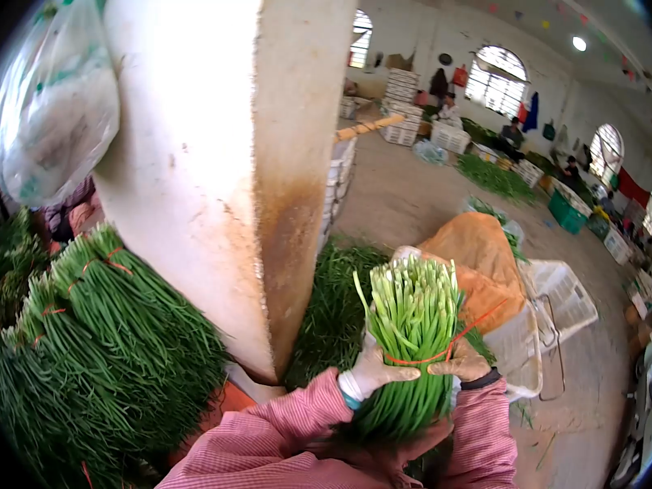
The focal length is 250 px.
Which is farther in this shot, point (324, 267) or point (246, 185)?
point (324, 267)

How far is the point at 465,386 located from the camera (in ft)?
0.987

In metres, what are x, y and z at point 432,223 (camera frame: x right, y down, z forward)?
(0.801, -0.159, 1.758)

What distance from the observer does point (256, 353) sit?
660 millimetres

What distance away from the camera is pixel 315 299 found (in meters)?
1.030

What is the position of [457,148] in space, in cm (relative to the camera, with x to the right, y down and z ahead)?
(223.0, -165.3, 360.9)

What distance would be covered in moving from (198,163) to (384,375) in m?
0.400

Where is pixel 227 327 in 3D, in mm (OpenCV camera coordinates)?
(-277, 231, 637)

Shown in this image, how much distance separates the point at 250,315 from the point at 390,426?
370 millimetres

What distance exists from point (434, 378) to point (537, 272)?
1.267 metres

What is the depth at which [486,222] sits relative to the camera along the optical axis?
1107 millimetres

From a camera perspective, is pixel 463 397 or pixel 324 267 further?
pixel 324 267

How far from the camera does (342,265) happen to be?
1.150 m

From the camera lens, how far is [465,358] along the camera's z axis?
11.57 inches

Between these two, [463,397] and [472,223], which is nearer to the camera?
[463,397]

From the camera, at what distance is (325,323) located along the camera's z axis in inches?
39.55

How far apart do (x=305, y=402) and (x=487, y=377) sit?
0.273m

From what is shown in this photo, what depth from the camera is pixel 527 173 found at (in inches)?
129.69

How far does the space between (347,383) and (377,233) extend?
4.249 feet

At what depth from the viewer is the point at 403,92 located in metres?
3.281

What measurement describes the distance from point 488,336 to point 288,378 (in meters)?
0.923
